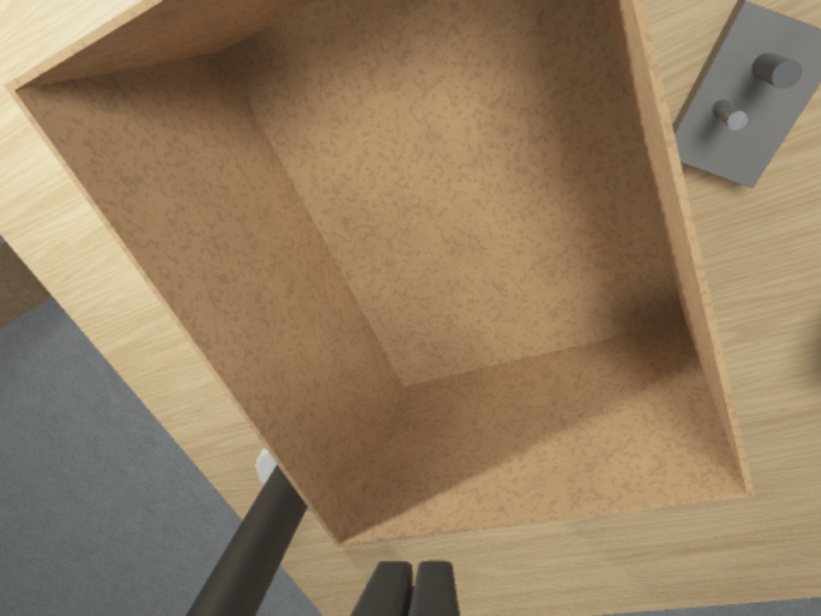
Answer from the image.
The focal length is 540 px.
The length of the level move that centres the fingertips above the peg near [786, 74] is 14.5cm.
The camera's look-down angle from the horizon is 56°.
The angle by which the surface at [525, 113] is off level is 0°.
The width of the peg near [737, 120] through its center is 1.0cm.
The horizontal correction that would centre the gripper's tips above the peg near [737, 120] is 12.1cm.
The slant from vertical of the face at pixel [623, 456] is 0°.
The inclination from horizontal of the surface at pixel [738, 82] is 0°.
